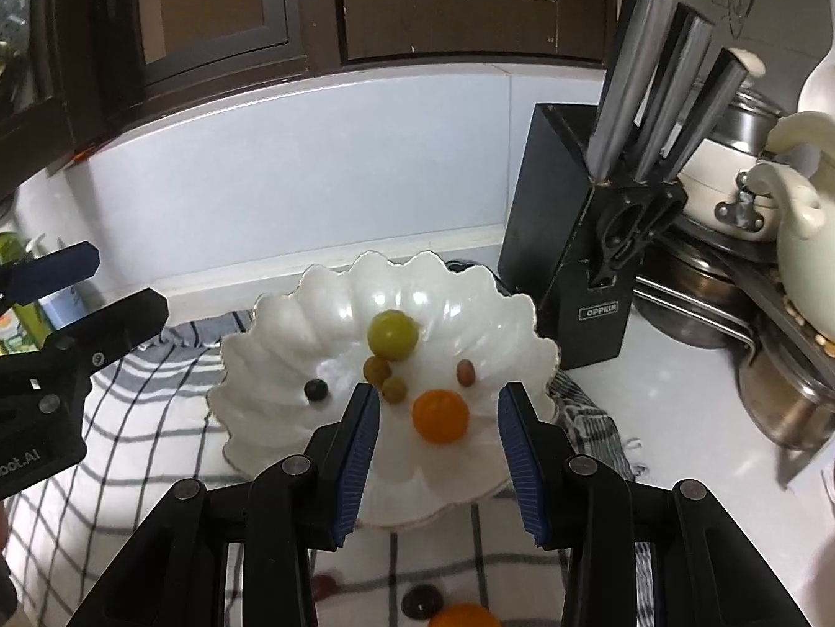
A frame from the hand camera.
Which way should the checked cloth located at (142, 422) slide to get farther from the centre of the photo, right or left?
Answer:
left
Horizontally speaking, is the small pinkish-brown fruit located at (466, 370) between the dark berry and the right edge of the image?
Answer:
yes
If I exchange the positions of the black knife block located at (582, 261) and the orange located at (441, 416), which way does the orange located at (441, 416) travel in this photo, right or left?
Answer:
right
